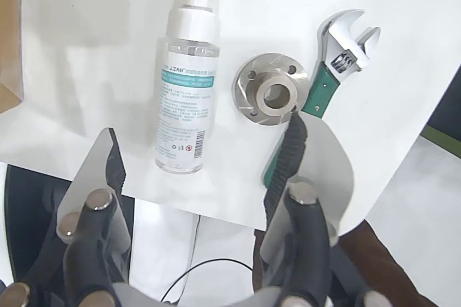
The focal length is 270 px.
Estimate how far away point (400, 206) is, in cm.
101.0
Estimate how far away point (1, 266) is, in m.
0.669
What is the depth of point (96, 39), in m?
0.206
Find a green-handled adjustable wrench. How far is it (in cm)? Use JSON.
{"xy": [343, 55], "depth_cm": 19.3}
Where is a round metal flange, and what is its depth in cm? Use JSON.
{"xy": [271, 86], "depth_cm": 19.3}
